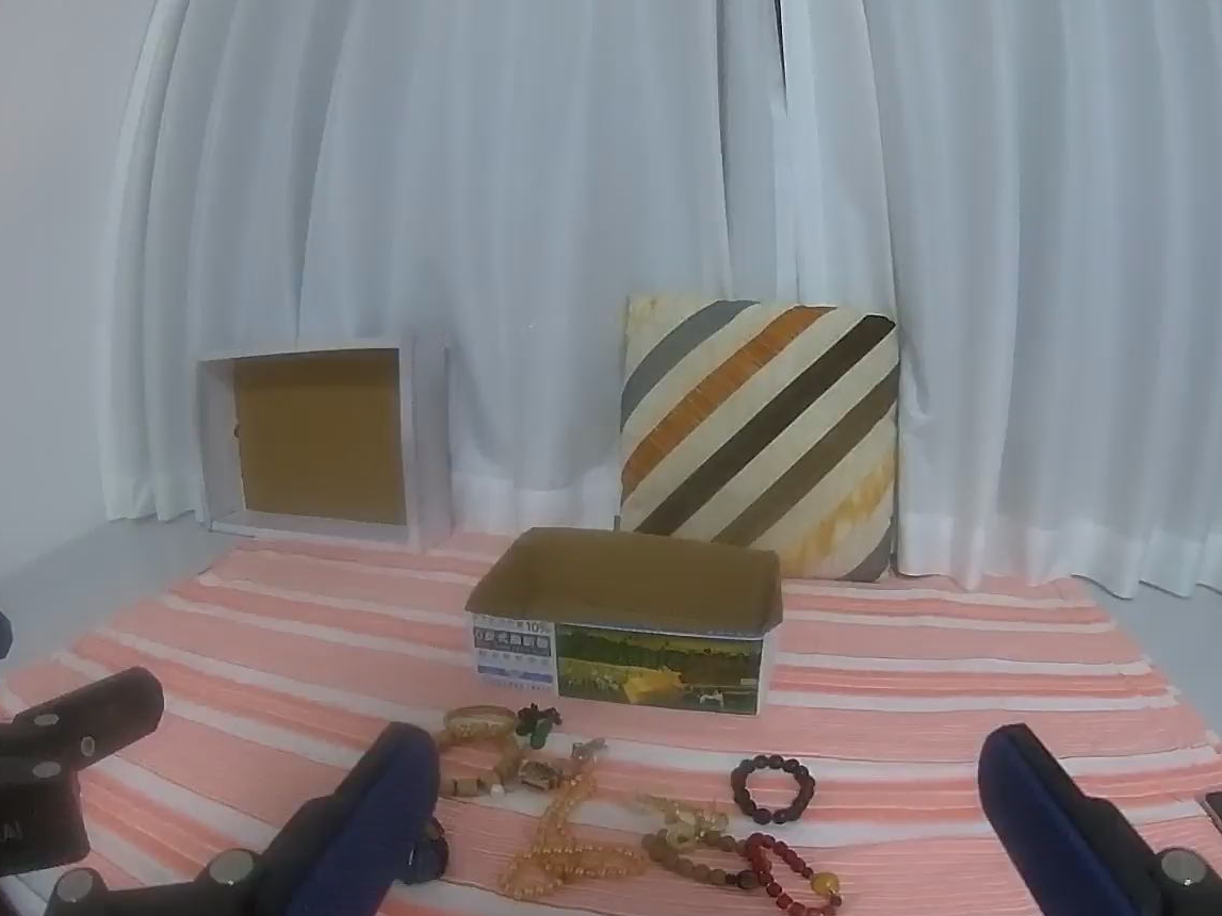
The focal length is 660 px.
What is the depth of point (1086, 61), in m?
0.68
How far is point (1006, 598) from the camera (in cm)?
87.3
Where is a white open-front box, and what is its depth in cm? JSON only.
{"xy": [425, 452], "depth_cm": 88.6}
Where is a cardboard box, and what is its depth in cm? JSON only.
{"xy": [655, 605], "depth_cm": 76.9}
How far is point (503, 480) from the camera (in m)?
0.98
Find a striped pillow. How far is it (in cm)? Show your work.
Location: (756, 413)
Edges: (623, 431), (896, 444)
Span in pixels = sqrt((896 - 623)**2 + (444 - 431)**2) = 273 px
Physical span ~ 38.7 cm
Depth = focal length * physical span / span in pixels = 660 * 38.7 / 273 = 93.6 cm
